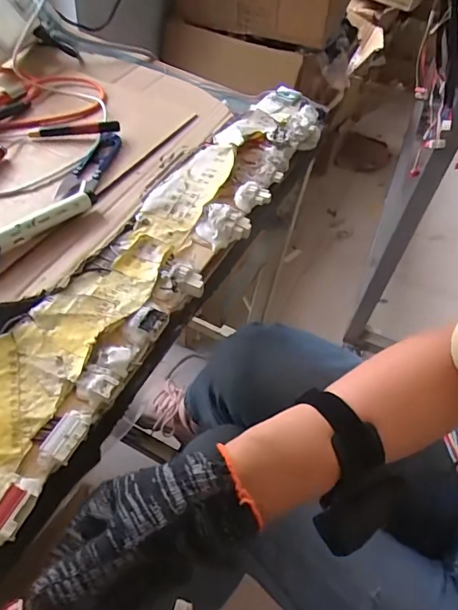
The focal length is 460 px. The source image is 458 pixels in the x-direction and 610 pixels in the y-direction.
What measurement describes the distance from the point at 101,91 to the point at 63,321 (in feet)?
1.214

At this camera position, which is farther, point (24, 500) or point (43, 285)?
point (43, 285)

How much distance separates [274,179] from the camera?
1.607 ft

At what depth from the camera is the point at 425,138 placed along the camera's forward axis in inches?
31.38

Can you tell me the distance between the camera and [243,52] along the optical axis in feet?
3.960

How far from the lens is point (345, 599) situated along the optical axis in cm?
39.1

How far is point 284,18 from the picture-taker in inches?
46.08

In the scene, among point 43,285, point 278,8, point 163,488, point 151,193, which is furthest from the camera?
point 278,8

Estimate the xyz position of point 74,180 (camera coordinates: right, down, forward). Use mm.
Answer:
(-154, -124, 454)

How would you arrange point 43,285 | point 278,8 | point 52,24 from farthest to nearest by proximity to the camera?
point 278,8 > point 52,24 > point 43,285

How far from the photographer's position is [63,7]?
3.320 ft

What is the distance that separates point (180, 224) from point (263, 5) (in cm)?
98.6

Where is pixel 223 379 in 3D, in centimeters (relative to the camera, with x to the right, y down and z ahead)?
(-0.5, 7.4, 45.3)

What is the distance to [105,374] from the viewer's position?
0.320m

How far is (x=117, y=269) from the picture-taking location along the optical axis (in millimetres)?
383

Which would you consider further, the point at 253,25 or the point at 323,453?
the point at 253,25

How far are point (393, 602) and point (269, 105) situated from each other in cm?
56.9

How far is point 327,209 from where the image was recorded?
168.1 cm

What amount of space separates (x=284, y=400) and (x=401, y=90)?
1946mm

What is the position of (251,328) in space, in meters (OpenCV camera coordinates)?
(0.024, 0.025, 0.485)

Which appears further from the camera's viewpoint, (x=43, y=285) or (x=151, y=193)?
(x=151, y=193)

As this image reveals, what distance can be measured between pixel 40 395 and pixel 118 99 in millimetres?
405

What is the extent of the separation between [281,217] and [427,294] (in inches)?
37.11
